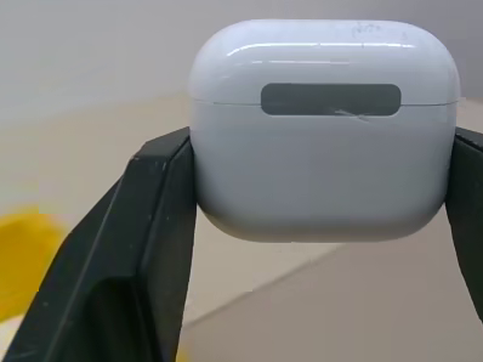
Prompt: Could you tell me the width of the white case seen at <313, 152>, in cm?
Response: Close to 4.7 centimeters.

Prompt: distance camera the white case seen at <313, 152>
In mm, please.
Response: Around 85 millimeters.

